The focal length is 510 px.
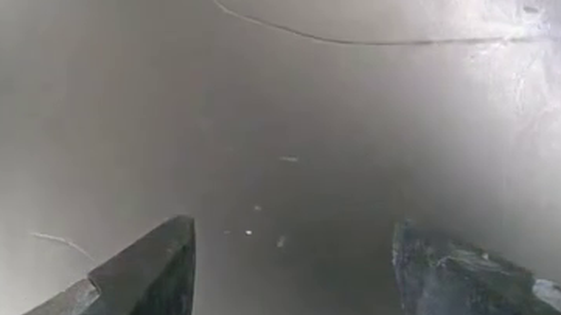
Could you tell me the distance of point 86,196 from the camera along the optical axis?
0.163m

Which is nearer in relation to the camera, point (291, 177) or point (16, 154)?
point (291, 177)

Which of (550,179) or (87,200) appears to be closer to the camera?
(550,179)

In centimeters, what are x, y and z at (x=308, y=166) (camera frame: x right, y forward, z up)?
(0.8, 14.7, -0.3)

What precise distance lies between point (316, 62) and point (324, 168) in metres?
0.031

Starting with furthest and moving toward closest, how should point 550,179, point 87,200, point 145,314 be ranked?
point 87,200 → point 550,179 → point 145,314

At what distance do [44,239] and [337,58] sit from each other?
0.370 feet

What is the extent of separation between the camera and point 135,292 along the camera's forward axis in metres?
0.070

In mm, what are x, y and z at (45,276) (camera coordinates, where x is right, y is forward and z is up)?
(-79, 164, -40)

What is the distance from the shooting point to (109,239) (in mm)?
160

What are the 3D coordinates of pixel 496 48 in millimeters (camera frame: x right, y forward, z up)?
(57, 138, 29)

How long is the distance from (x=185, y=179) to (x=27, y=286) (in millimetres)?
68

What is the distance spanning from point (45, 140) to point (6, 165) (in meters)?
0.018

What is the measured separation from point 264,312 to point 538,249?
7.4cm

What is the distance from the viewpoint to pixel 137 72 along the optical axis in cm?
16.2

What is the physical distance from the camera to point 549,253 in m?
0.132

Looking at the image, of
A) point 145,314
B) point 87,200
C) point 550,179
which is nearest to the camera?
point 145,314

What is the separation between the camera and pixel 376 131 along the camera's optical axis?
14.3cm

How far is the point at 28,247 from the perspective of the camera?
16.6 centimetres

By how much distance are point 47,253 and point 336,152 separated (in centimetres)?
10.2

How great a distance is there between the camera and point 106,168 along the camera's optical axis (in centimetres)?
16.2

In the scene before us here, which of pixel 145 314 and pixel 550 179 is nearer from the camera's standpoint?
pixel 145 314

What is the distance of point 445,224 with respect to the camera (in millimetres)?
138
